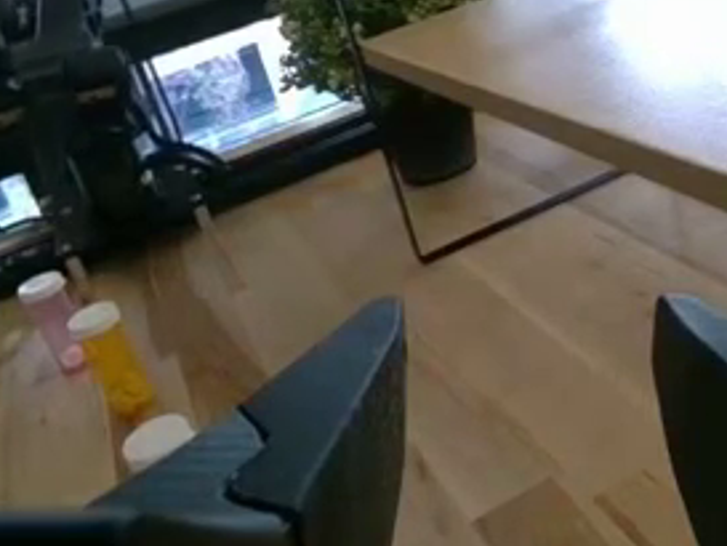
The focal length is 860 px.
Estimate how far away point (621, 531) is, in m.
0.321
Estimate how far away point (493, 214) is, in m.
0.604
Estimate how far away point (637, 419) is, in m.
0.375
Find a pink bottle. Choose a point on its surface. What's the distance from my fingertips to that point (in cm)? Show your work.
Where the fingertips would meet: at (545, 331), depth: about 10.9 cm
Pink bottle: at (46, 296), depth: about 56.3 cm
Ahead = object depth - fingertip depth = 56.3 - 10.9 = 45.4 cm
Right of the fingertips: about -28.3 cm
Down from the fingertips: about 5.5 cm
Distance = sqrt(ahead^2 + right^2 + down^2) = sqrt(45.4^2 + (-28.3)^2 + 5.5^2) = 53.8 cm
